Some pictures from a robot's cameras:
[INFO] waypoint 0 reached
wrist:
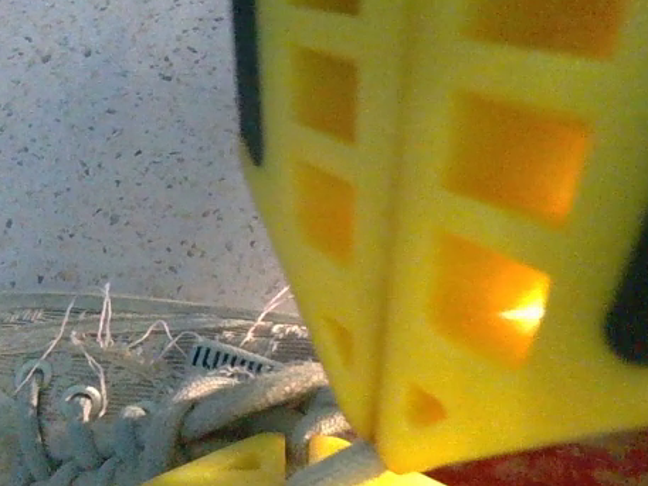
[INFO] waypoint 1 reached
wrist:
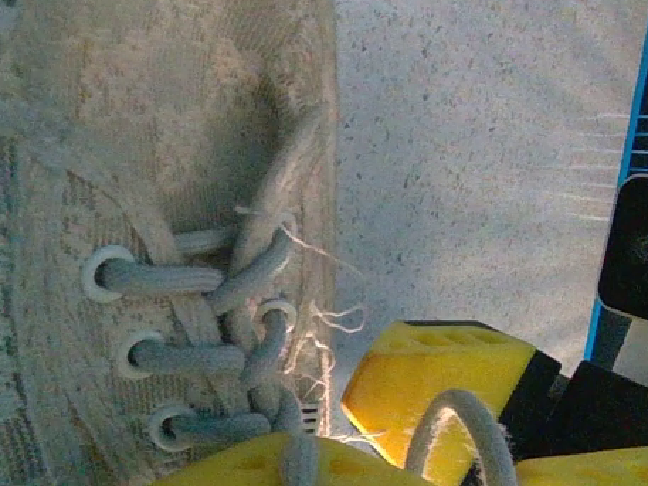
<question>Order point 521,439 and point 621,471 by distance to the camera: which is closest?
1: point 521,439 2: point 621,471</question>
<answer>2</answer>
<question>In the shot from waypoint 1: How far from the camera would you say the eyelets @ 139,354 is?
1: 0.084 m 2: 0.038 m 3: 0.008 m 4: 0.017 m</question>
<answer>1</answer>
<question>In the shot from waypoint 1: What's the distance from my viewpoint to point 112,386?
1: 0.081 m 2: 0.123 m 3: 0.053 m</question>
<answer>1</answer>
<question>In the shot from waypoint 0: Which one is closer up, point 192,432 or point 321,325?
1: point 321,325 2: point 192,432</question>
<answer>1</answer>
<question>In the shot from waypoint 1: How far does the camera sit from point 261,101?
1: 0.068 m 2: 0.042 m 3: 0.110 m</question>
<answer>3</answer>
